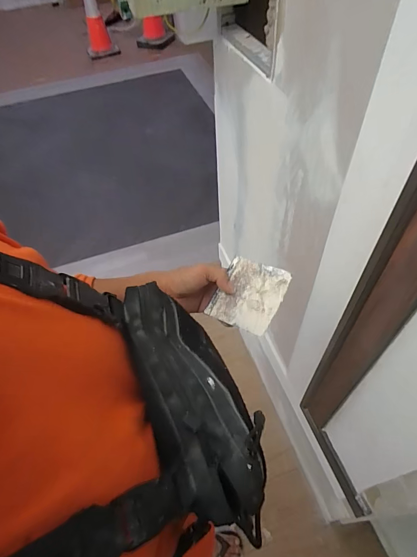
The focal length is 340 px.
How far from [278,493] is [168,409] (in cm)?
121.5

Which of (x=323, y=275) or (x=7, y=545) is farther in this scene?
(x=323, y=275)

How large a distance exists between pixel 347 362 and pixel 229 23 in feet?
2.788

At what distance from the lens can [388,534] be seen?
1.088 metres

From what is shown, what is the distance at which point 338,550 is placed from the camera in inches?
44.11

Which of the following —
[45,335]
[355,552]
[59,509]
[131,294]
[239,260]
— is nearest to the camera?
[59,509]

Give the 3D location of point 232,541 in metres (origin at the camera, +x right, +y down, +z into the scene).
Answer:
(0.079, 0.877, 1.137)

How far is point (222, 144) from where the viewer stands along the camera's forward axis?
1072mm

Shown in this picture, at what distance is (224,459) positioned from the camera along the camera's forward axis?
289 millimetres

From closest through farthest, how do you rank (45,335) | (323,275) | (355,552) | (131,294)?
1. (45,335)
2. (131,294)
3. (323,275)
4. (355,552)

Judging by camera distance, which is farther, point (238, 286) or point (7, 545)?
point (238, 286)

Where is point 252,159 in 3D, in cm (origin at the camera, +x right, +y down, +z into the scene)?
(12.5, -34.1, 97.5)

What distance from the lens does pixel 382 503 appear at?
77.0 centimetres

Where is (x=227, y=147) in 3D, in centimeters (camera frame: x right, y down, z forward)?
(6.0, -40.7, 106.1)

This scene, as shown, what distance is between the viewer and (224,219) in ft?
4.084

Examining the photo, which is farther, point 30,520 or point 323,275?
point 323,275

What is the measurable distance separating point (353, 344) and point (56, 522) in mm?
581

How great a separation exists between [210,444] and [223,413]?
34 millimetres

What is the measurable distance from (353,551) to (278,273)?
1.127m

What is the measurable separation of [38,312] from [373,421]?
0.660 meters

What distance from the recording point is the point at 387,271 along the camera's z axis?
0.499m

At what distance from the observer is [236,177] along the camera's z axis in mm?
1099

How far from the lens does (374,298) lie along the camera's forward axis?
0.554m
